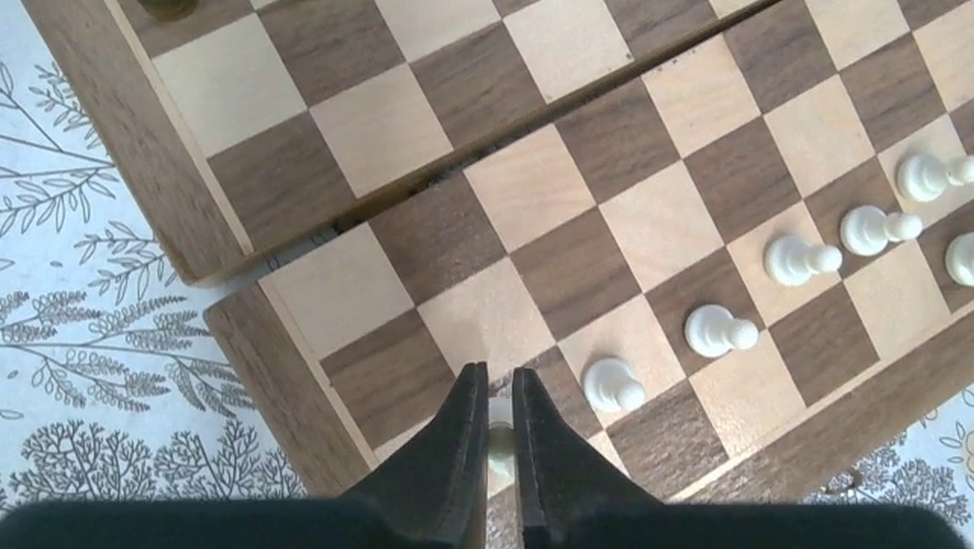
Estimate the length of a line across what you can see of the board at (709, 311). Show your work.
Real size ≈ 14.1 cm
Opposite edges: (597, 99), (805, 491)
Size in the image = √((805 − 597)² + (491 − 99)²) = 444 px
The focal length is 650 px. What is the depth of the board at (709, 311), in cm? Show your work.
Distance = focal length × real size / size in the image = 650 × 14.1 / 444 = 20.6 cm
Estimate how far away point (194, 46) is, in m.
0.17
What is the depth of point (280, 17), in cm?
17.8
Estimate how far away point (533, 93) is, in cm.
19.0
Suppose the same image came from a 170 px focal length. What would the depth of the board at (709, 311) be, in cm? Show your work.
Distance = focal length × real size / size in the image = 170 × 14.1 / 444 = 5.4 cm
